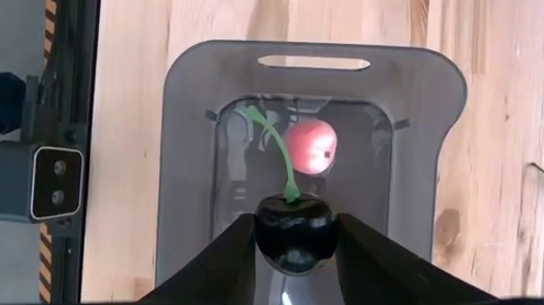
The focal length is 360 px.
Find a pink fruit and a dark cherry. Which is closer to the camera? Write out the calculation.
Pink fruit: at (311, 146), depth ≈ 21.1 cm
Dark cherry: at (296, 233), depth ≈ 9.8 cm
Compare the depths: 9.8 < 21.1
Closer to the camera: dark cherry
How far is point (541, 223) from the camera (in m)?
0.237
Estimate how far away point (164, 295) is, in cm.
6.0
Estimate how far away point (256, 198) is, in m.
0.241
